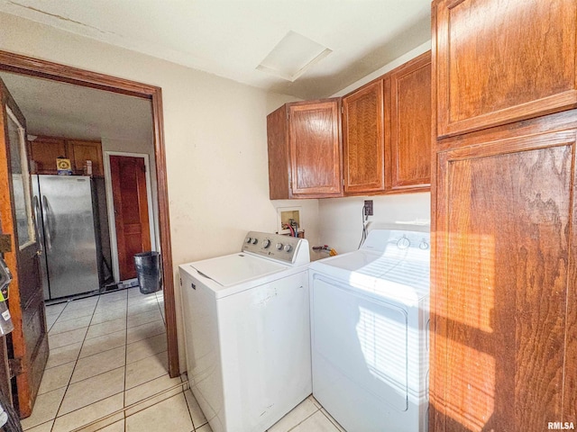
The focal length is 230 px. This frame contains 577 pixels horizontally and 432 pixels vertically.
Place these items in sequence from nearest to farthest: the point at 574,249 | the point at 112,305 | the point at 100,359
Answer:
the point at 574,249 < the point at 100,359 < the point at 112,305

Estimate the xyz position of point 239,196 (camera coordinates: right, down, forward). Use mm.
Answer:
(-422, -167, 1964)

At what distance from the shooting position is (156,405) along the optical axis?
59.4 inches

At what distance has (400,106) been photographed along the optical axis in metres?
1.34

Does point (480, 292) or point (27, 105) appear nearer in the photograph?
point (480, 292)

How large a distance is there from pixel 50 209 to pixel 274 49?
344 cm

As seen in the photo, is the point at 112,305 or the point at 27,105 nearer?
the point at 27,105

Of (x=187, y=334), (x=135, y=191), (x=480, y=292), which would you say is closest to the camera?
(x=480, y=292)

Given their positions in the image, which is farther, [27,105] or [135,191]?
[135,191]

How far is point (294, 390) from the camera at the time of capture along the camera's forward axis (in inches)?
57.4

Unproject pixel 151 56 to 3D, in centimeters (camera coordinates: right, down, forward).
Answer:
(-93, -109, 156)

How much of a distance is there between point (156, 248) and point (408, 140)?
4090 millimetres

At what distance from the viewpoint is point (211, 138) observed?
5.91 feet

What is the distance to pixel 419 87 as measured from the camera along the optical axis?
1.25m

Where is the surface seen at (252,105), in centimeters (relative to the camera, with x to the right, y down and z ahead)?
(-31, -97, 200)

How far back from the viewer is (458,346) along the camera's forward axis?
0.84 metres

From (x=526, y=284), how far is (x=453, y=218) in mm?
275

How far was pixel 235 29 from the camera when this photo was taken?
52.5 inches

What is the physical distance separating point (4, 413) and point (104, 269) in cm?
318

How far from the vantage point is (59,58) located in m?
1.30

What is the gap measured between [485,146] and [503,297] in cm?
49

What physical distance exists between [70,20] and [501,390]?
253cm

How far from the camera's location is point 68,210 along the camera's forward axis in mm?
3066
